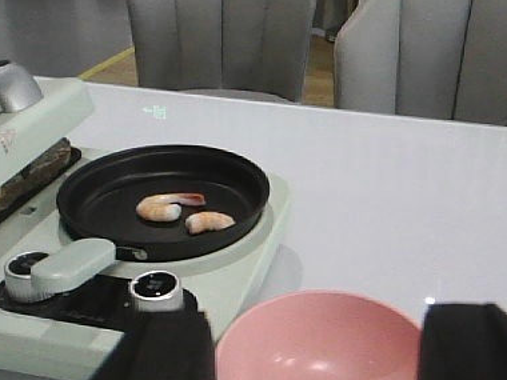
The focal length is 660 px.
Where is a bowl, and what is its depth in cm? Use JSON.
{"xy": [315, 364], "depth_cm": 42.6}
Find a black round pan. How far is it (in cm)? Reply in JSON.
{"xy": [99, 196], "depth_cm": 54.5}
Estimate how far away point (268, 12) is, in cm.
175.1
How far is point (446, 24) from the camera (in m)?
1.307
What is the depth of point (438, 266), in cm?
58.2
